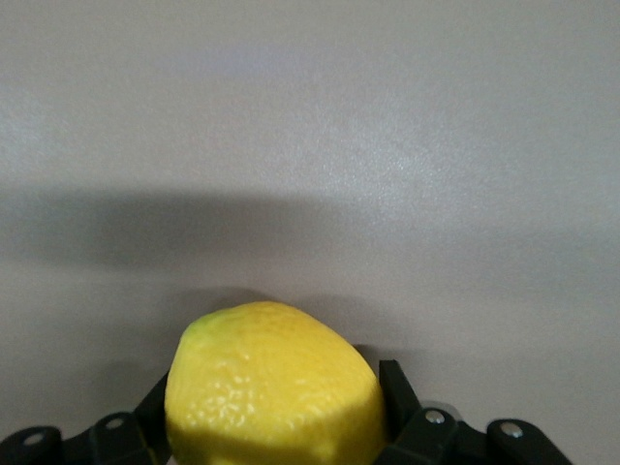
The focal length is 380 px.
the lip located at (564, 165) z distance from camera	Not in view.
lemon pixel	(274, 386)
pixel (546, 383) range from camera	17.1 cm.
